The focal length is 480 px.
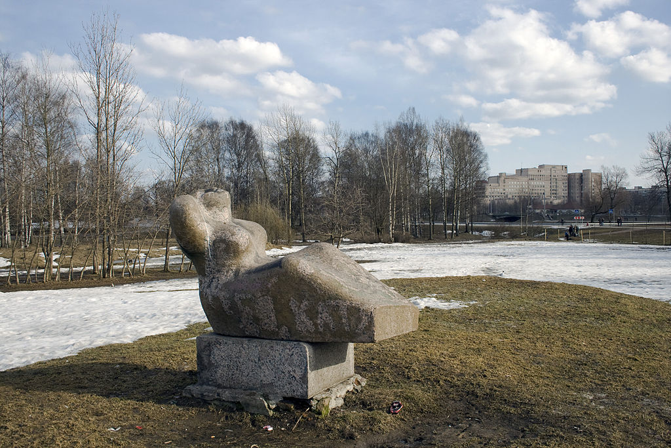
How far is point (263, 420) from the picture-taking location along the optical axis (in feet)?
13.5

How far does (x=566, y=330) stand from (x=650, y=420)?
3.57 m

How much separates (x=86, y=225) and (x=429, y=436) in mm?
15795

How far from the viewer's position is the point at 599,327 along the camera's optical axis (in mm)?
7613

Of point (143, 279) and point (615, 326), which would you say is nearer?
point (615, 326)

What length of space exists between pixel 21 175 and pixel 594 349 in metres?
15.8

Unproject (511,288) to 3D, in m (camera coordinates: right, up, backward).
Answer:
(4.25, -1.57, -11.70)

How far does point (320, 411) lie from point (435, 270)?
42.1 ft

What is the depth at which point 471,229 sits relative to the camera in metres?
53.4

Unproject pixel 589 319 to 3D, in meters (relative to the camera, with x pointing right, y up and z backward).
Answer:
(4.33, -1.62, -8.27)

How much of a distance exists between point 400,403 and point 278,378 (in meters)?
1.11

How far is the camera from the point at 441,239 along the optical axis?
42500 mm

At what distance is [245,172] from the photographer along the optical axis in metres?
53.3

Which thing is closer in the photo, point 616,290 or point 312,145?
point 616,290

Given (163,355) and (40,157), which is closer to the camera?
(163,355)

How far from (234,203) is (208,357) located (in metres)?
39.9

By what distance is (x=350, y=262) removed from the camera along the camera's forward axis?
15.6ft

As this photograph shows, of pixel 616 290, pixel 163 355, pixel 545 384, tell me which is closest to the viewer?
pixel 545 384

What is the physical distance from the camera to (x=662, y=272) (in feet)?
48.6

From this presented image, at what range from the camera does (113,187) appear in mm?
16297

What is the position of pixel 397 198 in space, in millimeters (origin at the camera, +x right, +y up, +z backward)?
(5352, 2209, -41844)

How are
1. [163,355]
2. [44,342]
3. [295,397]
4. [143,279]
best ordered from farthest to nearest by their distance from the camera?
[143,279] → [44,342] → [163,355] → [295,397]

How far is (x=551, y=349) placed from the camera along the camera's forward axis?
248 inches
